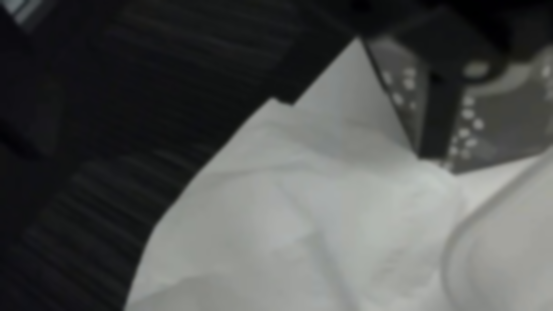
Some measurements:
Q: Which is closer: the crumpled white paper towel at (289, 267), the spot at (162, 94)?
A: The crumpled white paper towel at (289, 267) is the nearer one.
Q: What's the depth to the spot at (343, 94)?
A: That's 35.9 centimetres.
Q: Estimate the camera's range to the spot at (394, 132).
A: That's 32.8 centimetres.
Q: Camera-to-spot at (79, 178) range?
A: Depth: 171.5 centimetres.
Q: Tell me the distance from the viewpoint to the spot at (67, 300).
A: 150.0 centimetres or so.
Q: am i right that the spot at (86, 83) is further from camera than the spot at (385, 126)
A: Yes
